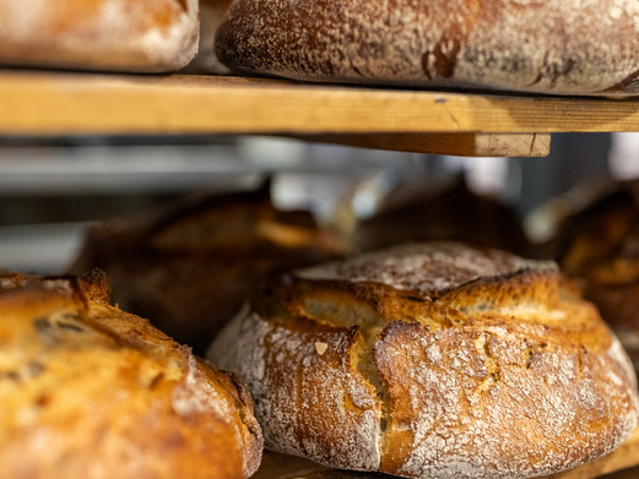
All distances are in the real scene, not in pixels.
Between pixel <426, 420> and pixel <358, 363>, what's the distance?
Roughly 5.2 centimetres.

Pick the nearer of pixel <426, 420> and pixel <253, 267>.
Pixel <426, 420>.

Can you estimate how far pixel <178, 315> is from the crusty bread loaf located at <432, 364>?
Roughly 25.2 centimetres.

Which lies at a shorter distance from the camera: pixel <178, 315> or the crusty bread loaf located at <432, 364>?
The crusty bread loaf located at <432, 364>.

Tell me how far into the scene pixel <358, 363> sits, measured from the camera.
Roughly 61.7 centimetres.

